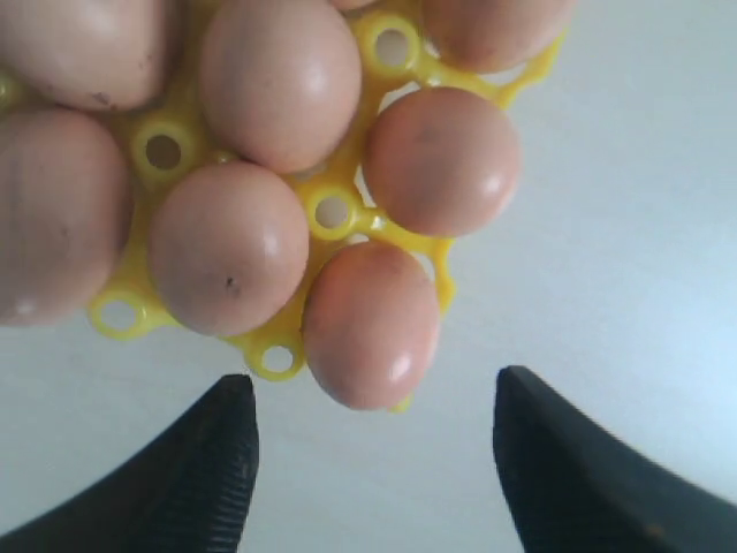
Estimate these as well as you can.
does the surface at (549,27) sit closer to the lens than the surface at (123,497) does No.
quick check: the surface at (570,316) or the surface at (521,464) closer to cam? surface at (521,464)
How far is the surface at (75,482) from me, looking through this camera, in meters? 0.217
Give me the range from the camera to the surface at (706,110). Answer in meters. 0.229
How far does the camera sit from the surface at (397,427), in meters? 0.236
